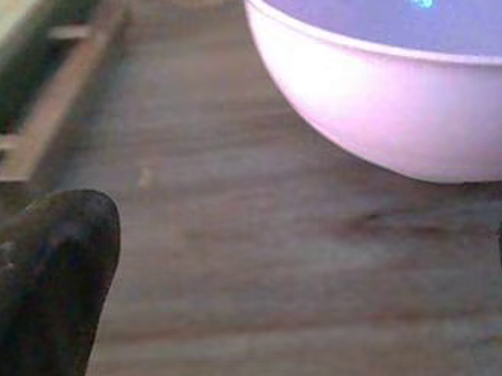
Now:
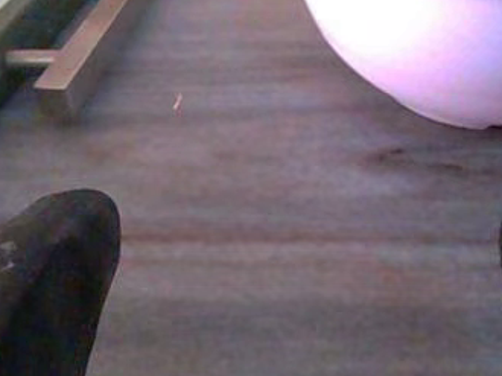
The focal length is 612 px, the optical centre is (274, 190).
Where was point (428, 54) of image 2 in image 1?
[393, 124]
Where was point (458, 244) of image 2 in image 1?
[442, 318]
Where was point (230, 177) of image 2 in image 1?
[201, 260]
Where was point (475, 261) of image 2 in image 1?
[461, 337]
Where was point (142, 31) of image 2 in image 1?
[106, 100]
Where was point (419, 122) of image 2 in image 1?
[394, 181]
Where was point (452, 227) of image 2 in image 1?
[434, 299]
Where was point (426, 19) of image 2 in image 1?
[387, 92]
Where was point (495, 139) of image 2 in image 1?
[473, 193]
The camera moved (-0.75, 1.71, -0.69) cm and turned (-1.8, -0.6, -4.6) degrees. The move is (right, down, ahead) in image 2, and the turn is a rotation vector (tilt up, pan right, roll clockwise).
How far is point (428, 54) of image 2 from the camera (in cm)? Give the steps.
In image 1: (393, 124)
Lens distortion: small
Without the rotation = (393, 124) rotated by (1.8, 0.6, 4.6) degrees = (406, 114)
Disparity in y = 114 - 54 = 60 px
Pixels from centre = 114 - 190 = -76 px
Depth = (focal length × move down - pixels from centre × move ahead) / disparity = (612 × 1.71 - (-76) × (-0.69)) / 60 = (1046.52 - 52.44) / 60 = 994.08 / 60 = 16.6 cm
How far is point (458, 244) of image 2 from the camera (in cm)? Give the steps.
In image 1: (442, 318)
Lens distortion: small
Without the rotation = (442, 318) rotated by (1.8, 0.6, 4.6) degrees = (438, 312)
Disparity in y = 312 - 244 = 68 px
Pixels from centre = 312 - 190 = 122 px
Depth = (focal length × move down - pixels from centre × move ahead) / disparity = (612 × 1.71 - 122 × (-0.69)) / 68 = (1046.52 - (-84.18)) / 68 = 1130.7 / 68 = 16.6 cm
